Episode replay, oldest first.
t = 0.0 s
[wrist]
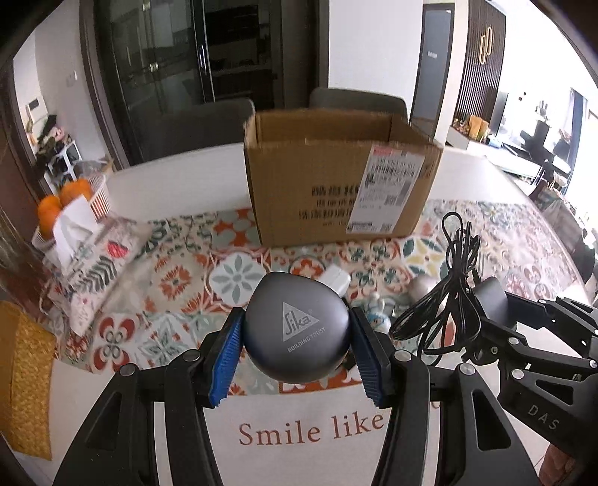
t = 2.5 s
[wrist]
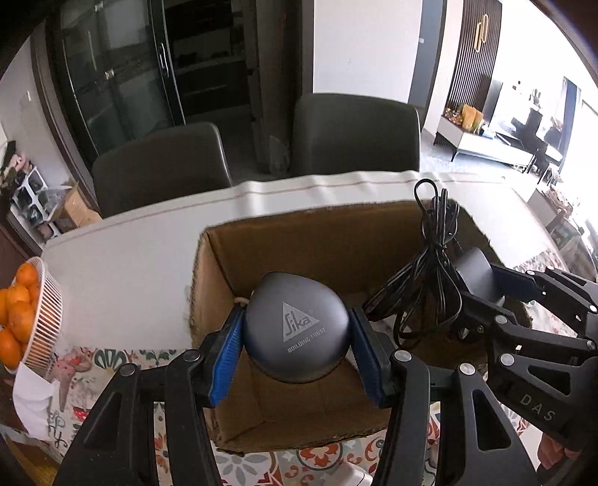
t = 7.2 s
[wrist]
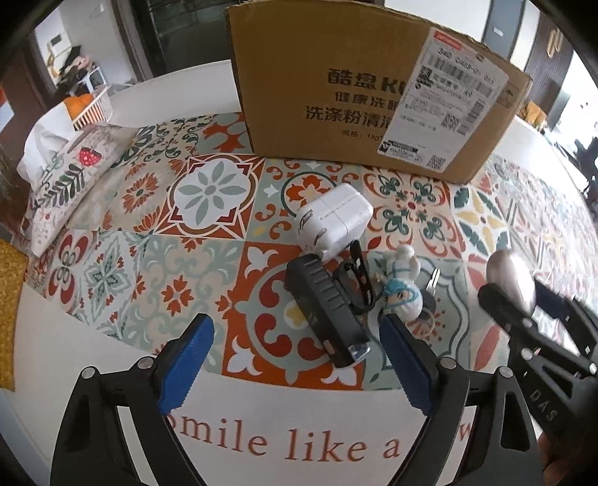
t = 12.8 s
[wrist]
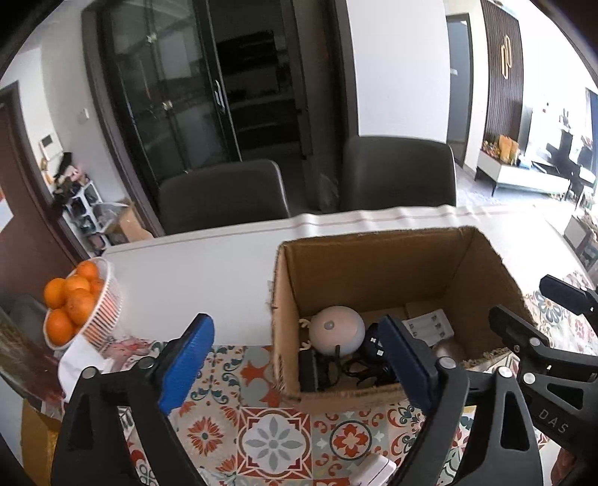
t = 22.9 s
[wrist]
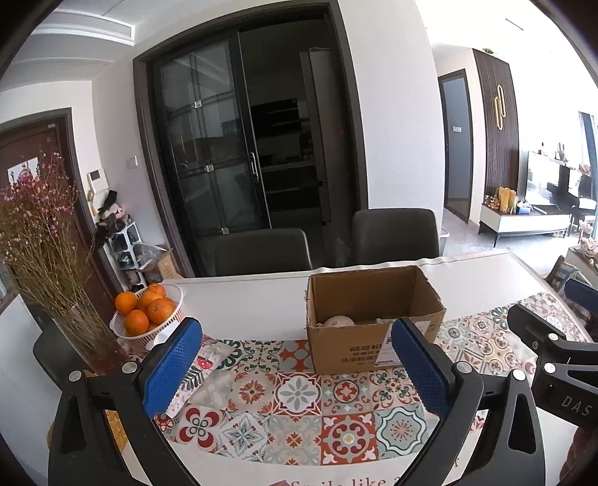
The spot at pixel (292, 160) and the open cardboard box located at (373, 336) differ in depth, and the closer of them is the open cardboard box located at (373, 336).
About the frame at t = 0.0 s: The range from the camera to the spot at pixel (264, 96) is 2559 mm.
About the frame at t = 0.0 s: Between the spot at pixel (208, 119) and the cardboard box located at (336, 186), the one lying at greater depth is the spot at pixel (208, 119).
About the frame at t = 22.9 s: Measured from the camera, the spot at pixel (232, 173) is 1546 mm away.
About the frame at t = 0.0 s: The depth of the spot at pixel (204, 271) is 302 mm.
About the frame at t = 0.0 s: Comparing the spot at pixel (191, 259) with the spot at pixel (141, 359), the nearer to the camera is the spot at pixel (141, 359).
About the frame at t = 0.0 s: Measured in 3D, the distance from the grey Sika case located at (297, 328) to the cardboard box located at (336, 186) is 186 mm.
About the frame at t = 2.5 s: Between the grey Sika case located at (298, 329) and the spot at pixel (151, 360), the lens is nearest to the grey Sika case located at (298, 329).
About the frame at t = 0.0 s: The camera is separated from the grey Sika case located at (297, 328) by 99 mm.
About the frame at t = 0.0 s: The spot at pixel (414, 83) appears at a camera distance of 1059 mm.
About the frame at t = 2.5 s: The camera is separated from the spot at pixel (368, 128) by 542 mm.
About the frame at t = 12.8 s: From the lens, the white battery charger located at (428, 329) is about 260 mm away.
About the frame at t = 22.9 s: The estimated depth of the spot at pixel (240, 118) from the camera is 1339 mm.
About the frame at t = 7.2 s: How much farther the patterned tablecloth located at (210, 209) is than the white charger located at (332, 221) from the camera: 61 mm.
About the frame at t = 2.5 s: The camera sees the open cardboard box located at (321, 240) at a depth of 182 mm.
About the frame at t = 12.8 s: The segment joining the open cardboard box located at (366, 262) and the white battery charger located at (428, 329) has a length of 136 mm.
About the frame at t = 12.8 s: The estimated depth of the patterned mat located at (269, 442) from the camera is 210 mm.
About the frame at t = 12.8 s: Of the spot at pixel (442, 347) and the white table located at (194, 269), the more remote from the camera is the white table located at (194, 269).
